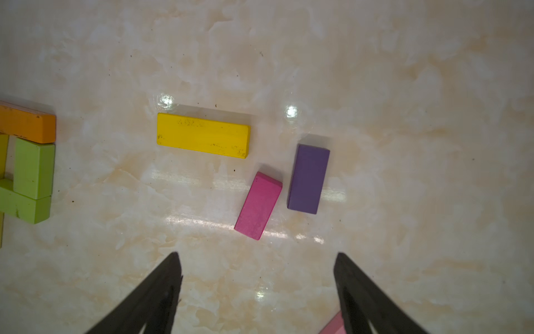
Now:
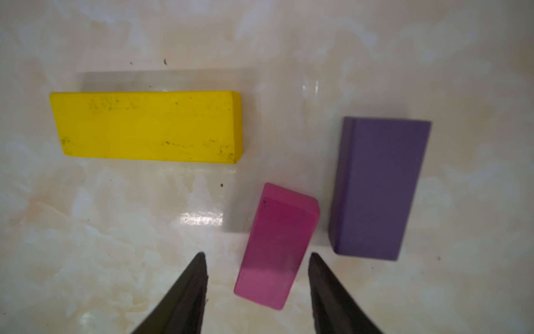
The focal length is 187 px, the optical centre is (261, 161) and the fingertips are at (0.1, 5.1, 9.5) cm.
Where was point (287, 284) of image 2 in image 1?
[263, 224]
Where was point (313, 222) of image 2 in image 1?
[279, 192]
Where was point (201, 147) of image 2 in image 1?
[230, 149]
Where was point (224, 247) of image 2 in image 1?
[230, 205]
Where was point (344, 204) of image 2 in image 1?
[293, 183]
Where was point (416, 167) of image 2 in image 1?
[324, 170]
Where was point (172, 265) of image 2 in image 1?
[197, 215]
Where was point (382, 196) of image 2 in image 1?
[309, 181]
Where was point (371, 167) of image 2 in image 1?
[305, 167]
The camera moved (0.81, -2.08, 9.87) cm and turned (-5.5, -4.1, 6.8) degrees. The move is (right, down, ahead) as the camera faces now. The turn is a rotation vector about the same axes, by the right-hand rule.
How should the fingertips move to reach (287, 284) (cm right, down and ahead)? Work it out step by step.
Match in image 1: (263, 224)
Lens distortion: small
Without the rotation = (263, 224) rotated by (5.5, 4.1, -6.8) degrees = (282, 203)
Shift in y = 203 - 284 = -81 px
Pixels from centre = 203 - 161 = 42 px
Depth = (focal length · move down - pixels from centre · move ahead) / shift = (187 · (-2.08) - 42 · 9.87) / (-81) = (-388.96 - 414.54) / (-81) = -803.5 / (-81) = 9.9 cm
Right of the camera ≈ 1.4 cm
Down from the camera ≈ 6.1 cm
Offset = (right, down, depth) - fingertips = (1.4, 6.1, 9.9) - (0.1, 5.1, 9.5) = (1.3, 1.0, 0.4) cm
Between the fingers? maybe
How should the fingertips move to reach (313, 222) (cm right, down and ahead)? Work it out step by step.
Match in image 1: (279, 192)
Lens distortion: small
Without the rotation = (279, 192) rotated by (5.5, 4.1, -6.8) degrees = (295, 171)
Shift in y = 171 - 222 = -51 px
Pixels from centre = 171 - 161 = 10 px
Depth = (focal length · move down - pixels from centre · move ahead) / shift = (187 · (-2.08) - 10 · 9.87) / (-51) = (-388.96 - 98.7) / (-51) = -487.66 / (-51) = 9.6 cm
Right of the camera ≈ 2.7 cm
Down from the camera ≈ 2.9 cm
Offset = (right, down, depth) - fingertips = (2.7, 2.9, 9.6) - (0.1, 5.1, 9.5) = (2.6, -2.2, 0.1) cm
Between the fingers? no
